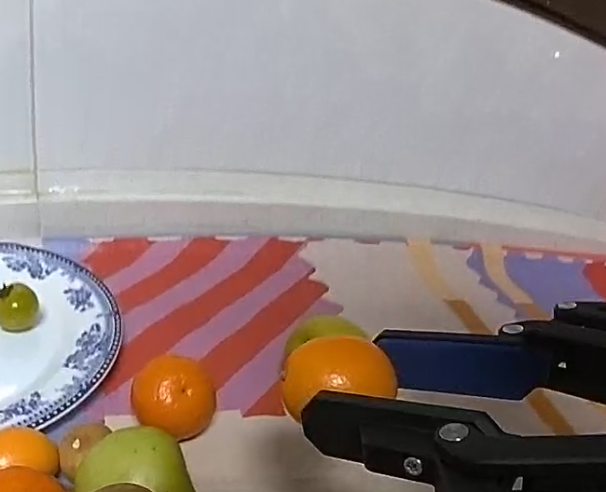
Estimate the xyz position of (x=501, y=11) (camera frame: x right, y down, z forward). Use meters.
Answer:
(0.188, -0.212, 0.464)

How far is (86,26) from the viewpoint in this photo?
1.185 feet

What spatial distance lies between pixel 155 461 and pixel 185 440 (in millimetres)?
76

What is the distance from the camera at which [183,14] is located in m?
0.383

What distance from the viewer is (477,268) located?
1.722 ft

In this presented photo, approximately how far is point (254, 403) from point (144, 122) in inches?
8.89

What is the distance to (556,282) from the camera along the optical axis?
542 millimetres

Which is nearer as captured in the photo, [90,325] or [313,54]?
[90,325]

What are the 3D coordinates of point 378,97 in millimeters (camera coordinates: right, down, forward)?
(67, -123, 465)

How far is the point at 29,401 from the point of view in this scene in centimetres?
24.7

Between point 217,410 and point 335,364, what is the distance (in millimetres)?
133

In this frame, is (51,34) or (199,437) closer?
(199,437)

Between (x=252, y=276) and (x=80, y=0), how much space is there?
234 mm

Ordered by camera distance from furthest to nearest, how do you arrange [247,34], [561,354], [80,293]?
1. [247,34]
2. [80,293]
3. [561,354]

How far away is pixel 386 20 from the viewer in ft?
1.431

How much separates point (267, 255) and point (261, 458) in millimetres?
209

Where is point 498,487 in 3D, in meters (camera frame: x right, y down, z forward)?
(0.043, 0.046, 0.106)

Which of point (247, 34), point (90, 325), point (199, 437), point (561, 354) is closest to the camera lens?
point (561, 354)

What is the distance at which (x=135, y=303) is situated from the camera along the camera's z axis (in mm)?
360

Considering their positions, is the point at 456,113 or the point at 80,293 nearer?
the point at 80,293

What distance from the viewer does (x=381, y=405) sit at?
0.458ft

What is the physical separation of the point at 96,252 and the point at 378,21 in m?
0.286

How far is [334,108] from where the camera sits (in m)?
0.456
